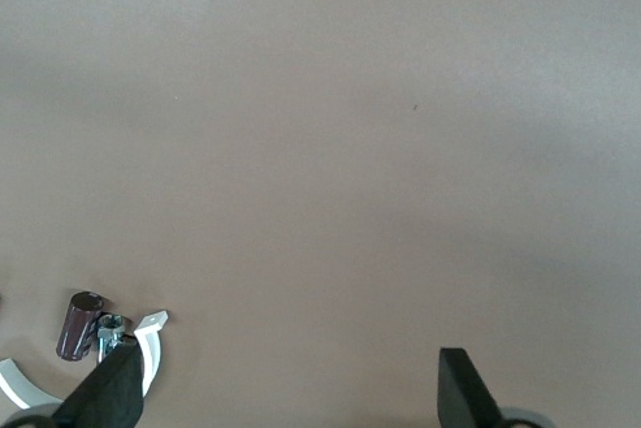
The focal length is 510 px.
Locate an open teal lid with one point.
No open teal lid in view, so I can't say.
fingers to the white curved clip @ (152, 359) how far
Use a full sentence.
From the fingertips, the distance to the white curved clip @ (152, 359) comes to 376 mm.
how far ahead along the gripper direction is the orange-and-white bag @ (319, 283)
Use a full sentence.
I can't spot any orange-and-white bag.
